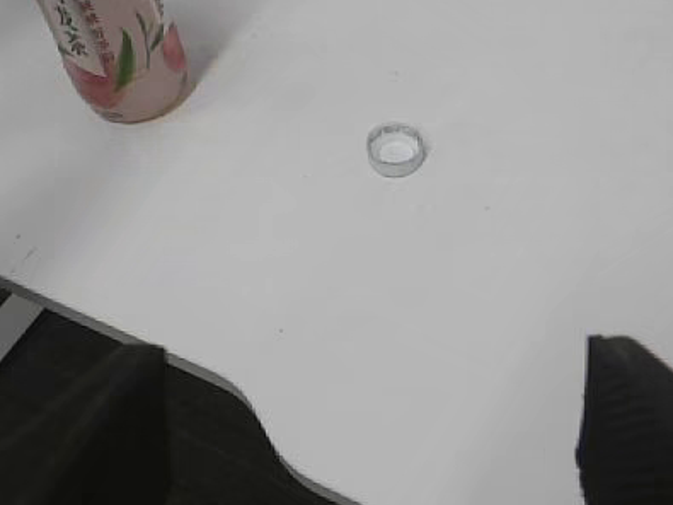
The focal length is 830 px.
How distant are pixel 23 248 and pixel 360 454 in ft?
0.673

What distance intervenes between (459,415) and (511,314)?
0.055 m

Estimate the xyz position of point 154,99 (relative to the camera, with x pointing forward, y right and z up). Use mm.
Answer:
(459, -99, 83)

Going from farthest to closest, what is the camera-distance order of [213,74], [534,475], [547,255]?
[213,74]
[547,255]
[534,475]

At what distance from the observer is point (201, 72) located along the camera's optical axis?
491mm

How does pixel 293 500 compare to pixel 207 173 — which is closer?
pixel 207 173

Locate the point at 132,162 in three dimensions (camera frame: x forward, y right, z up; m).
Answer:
(0.457, -0.110, 0.048)

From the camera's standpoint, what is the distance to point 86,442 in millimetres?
93

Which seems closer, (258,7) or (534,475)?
(534,475)

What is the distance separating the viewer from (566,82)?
1.490ft

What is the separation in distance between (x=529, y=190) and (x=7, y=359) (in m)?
1.019

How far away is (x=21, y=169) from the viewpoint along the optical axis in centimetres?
46.3

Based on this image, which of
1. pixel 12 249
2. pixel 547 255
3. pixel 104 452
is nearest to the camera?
pixel 104 452

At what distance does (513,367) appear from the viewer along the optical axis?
36.6 cm

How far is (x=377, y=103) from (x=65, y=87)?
183mm

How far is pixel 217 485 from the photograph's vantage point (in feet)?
3.652

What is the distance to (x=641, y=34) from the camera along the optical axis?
1.537 ft

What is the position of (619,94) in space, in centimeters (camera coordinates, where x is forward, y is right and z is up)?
(44.5, 15.4, 8.6)

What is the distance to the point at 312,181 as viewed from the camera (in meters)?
0.436

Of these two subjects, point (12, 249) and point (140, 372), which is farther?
point (12, 249)

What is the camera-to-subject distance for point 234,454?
1.134m

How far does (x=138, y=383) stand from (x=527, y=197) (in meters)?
0.334

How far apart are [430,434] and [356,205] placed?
0.126 m
